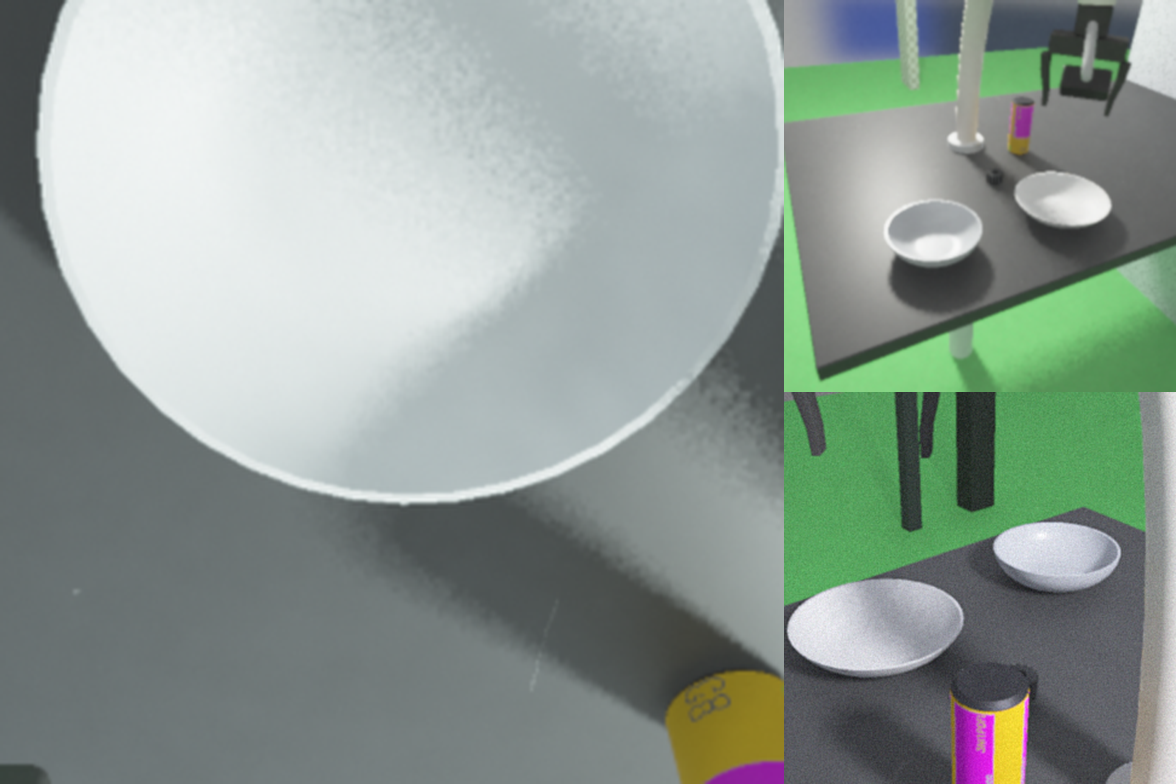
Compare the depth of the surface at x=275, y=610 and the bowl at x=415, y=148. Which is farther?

The surface at x=275, y=610

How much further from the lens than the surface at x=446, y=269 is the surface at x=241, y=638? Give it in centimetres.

9 centimeters

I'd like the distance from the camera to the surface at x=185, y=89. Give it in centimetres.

27 centimeters

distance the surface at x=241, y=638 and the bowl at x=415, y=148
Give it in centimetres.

21 centimeters

